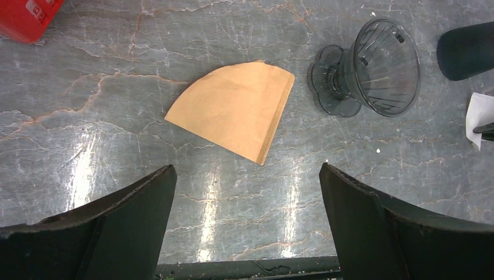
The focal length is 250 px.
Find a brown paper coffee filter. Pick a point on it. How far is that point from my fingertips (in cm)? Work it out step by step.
Where the fingertips would meet: pixel (248, 172), depth ≈ 14.9 cm
Brown paper coffee filter: pixel (229, 107), depth ≈ 26.9 cm
Ahead = object depth - fingertip depth = 26.9 - 14.9 = 12.0 cm
Right of the fingertips ≈ -2.2 cm
Down from the fingertips ≈ -5.4 cm
Total distance = √(ahead² + right² + down²) = √(12.0² + (-2.2)² + (-5.4)²) = 13.3 cm
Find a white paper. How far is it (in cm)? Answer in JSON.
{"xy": [480, 107], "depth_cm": 48.8}
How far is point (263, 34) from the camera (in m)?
0.294
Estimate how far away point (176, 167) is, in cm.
25.2
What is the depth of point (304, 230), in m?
0.314
